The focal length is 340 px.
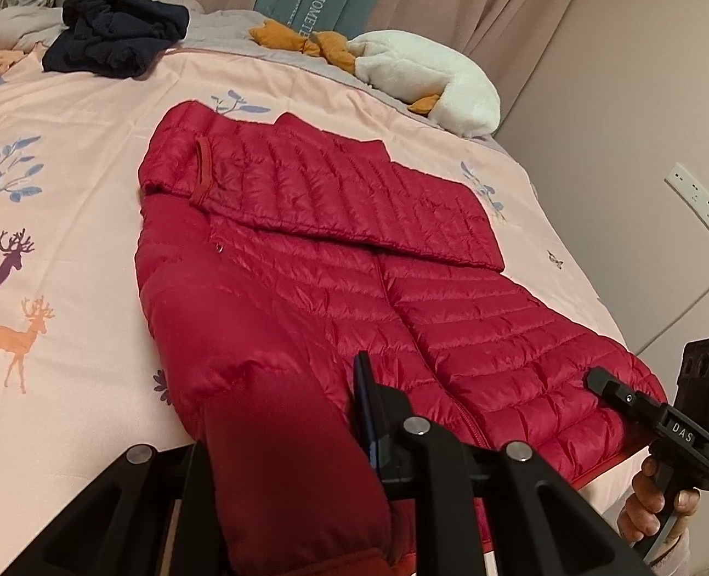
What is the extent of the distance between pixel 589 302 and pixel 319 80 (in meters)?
0.751

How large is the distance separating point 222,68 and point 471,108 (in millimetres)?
632

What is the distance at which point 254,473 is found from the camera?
0.062 meters

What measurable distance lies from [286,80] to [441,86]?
422 mm

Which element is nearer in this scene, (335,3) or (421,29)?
(335,3)

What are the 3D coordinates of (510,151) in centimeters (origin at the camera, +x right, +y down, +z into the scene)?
(78.6, -66.4, 145.8)

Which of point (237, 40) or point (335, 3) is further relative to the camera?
point (335, 3)

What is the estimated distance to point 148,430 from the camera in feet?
0.523

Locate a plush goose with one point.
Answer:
(432, 80)

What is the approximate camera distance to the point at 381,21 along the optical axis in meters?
1.073

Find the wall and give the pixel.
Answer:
(635, 113)

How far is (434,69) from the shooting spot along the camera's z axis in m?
0.740

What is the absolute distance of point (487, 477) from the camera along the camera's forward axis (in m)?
0.072

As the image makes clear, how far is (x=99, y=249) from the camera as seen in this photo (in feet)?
0.724

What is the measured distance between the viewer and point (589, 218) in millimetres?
1053

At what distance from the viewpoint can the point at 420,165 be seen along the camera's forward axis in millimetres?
658

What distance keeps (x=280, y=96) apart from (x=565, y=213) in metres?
1.158

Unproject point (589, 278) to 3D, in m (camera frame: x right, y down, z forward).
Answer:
(0.878, -0.027, 1.040)

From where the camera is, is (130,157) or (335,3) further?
(335,3)
